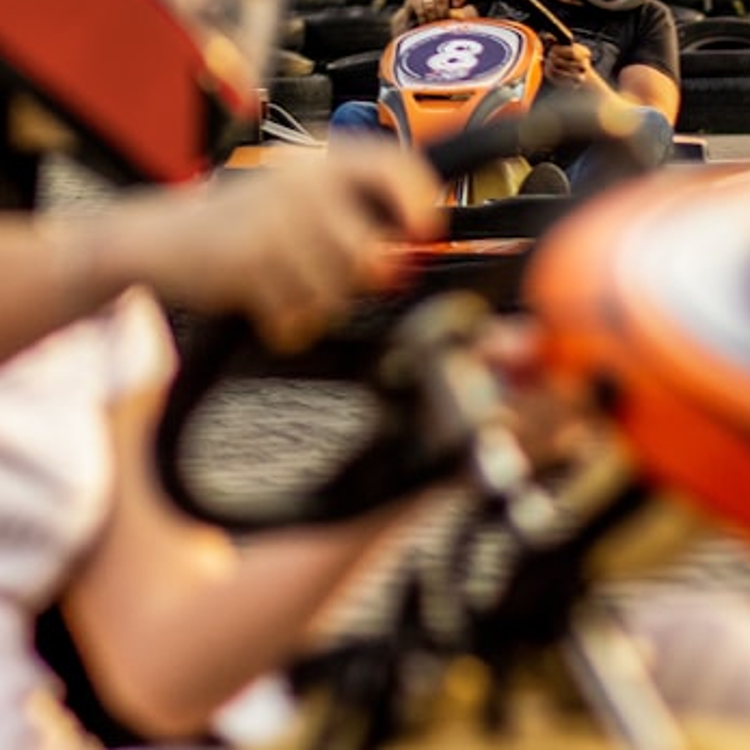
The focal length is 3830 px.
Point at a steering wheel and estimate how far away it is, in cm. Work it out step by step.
Location: (385, 366)
Opposite edges: (217, 521), (614, 106)
Apparent span = √((614 - 217)² + (521 - 106)²) = 574 px
True span ≈ 32.4 cm
Depth = focal length · true span / apparent span = 3830 · 32.4 / 574 = 216.2 cm
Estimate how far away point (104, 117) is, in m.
2.168
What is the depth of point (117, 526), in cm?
235.3
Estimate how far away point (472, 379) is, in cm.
213.0
